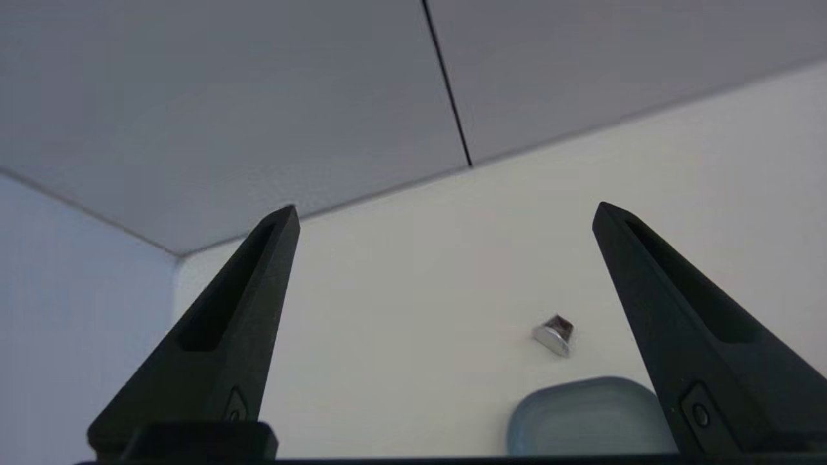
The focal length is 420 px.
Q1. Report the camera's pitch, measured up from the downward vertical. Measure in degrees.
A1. 32°.

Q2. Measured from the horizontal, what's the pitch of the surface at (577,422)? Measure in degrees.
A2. 2°.

